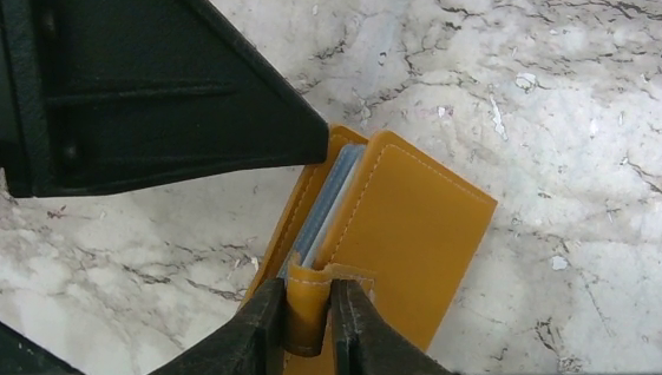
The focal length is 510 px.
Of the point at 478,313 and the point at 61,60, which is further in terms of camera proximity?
the point at 478,313

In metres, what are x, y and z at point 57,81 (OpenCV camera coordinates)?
(-0.065, -0.025, 0.122)

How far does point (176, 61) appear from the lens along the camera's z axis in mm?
133

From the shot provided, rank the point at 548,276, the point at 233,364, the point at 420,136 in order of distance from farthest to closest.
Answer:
the point at 420,136
the point at 548,276
the point at 233,364

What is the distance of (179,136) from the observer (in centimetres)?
14.1

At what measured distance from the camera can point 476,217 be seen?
17.2 cm

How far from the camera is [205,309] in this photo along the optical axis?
0.823 feet

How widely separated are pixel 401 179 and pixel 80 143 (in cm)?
8.9

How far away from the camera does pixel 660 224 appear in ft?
0.617

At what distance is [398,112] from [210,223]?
10.5 cm

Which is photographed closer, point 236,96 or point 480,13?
point 236,96

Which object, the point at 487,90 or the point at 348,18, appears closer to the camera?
the point at 487,90

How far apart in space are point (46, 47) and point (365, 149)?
0.086 m

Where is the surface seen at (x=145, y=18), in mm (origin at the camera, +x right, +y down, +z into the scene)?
(-45, -41, 127)

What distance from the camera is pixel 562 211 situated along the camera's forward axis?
0.200 metres

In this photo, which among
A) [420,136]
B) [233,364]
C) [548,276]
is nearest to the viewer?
[233,364]

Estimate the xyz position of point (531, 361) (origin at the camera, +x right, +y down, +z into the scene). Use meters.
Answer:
(0.081, 0.070, 0.199)

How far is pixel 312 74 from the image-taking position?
239mm

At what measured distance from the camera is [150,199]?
0.265 m

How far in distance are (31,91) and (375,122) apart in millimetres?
143

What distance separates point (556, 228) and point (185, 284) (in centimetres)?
17.5

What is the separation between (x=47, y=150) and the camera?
0.387 ft

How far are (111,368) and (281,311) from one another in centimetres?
19.4
